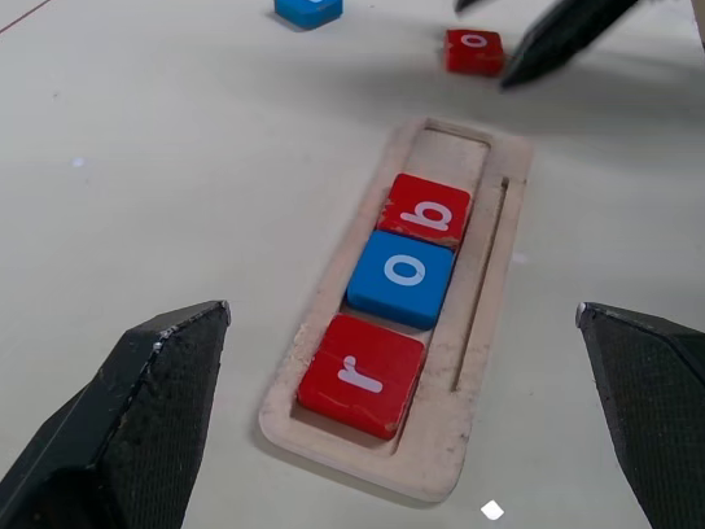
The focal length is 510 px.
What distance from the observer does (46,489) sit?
54 millimetres

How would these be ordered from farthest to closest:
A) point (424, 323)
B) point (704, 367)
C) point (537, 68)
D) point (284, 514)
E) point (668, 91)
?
point (668, 91), point (537, 68), point (424, 323), point (284, 514), point (704, 367)

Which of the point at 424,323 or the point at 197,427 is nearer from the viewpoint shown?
the point at 197,427

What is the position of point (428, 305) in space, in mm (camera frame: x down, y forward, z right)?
(13, 167, 25)

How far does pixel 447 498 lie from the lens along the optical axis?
13.5cm

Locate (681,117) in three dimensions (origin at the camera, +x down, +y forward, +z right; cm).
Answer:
(-7.6, 26.0, 16.9)

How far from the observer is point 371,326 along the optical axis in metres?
0.159

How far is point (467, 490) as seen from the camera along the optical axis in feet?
0.448

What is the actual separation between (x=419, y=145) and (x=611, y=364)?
15.7 cm

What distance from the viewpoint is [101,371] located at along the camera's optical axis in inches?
2.70

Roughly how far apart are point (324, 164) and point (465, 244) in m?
0.073

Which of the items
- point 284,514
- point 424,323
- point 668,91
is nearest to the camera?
point 284,514

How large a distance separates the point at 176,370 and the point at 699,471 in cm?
7.5

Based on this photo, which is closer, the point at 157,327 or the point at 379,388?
the point at 157,327

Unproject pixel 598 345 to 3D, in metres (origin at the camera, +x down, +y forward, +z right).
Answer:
(0.015, 0.093, 0.045)

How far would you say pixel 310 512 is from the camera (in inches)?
5.17

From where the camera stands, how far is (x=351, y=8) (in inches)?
12.03

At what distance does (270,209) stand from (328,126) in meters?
0.059

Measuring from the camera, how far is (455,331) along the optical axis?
0.543ft

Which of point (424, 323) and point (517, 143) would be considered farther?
point (517, 143)

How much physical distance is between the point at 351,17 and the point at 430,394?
0.779 feet

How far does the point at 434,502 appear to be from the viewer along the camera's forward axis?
0.134 meters

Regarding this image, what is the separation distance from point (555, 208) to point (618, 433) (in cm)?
13.9
